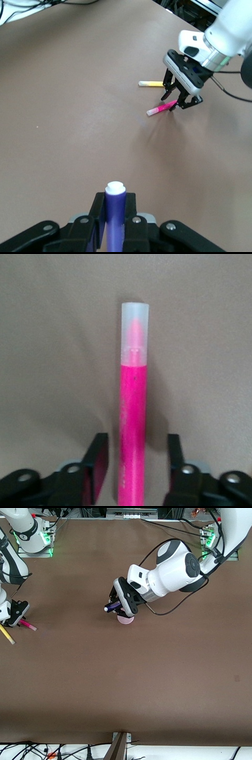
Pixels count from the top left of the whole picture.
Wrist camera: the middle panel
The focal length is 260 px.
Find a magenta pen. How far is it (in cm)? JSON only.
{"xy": [132, 422], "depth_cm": 14.3}
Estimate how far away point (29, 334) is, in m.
0.15
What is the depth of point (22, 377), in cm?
15.2
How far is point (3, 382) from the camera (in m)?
0.15
